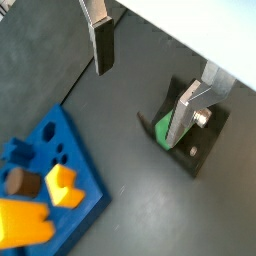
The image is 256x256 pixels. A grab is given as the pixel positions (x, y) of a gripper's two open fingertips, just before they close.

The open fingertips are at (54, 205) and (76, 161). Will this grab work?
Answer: Yes

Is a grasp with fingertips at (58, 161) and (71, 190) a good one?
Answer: No

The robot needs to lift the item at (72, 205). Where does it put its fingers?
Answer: [[54, 212], [83, 172]]

